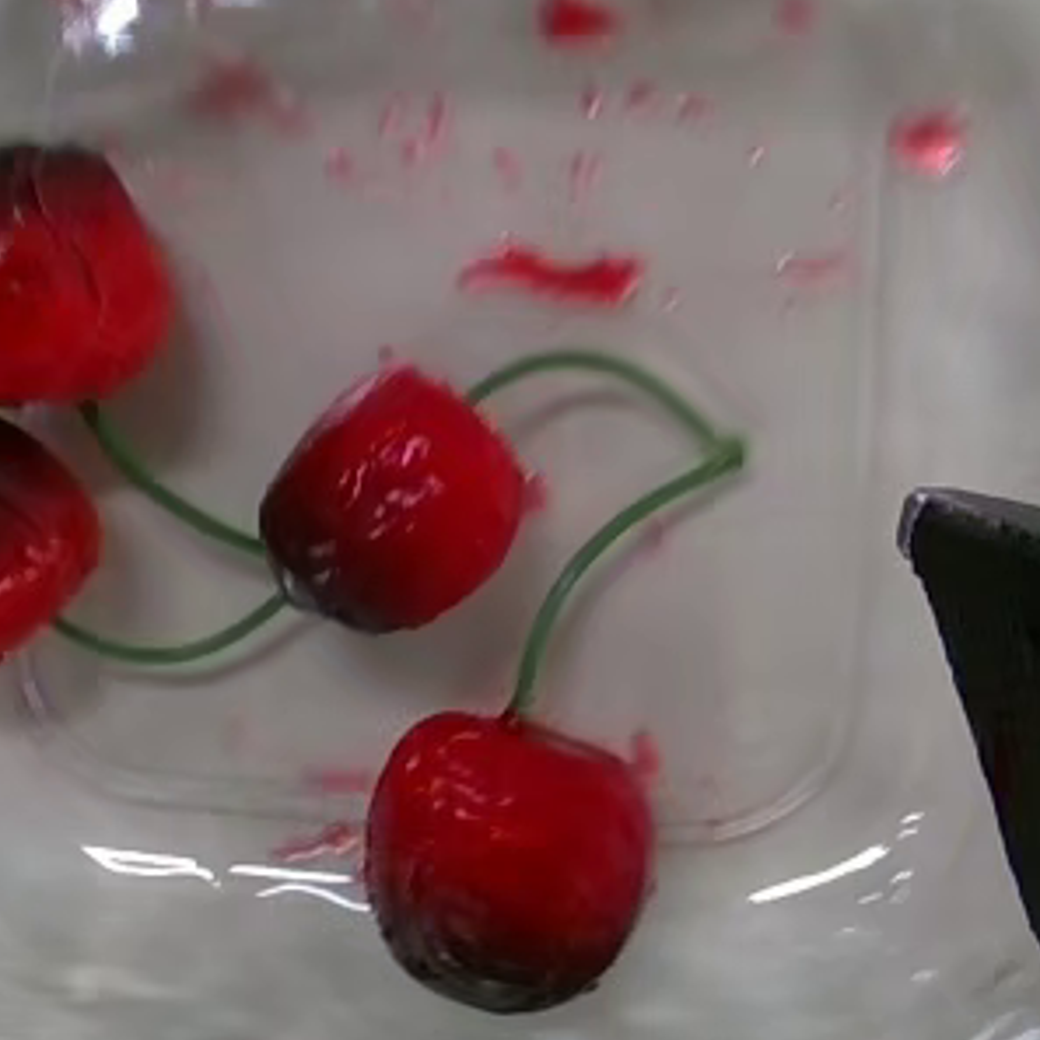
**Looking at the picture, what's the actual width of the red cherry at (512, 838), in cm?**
About 2.9cm.

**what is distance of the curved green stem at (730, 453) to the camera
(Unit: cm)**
About 15.2cm.

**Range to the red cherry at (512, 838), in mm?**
About 138mm.

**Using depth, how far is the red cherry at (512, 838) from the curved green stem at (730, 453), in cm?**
About 4.8cm.

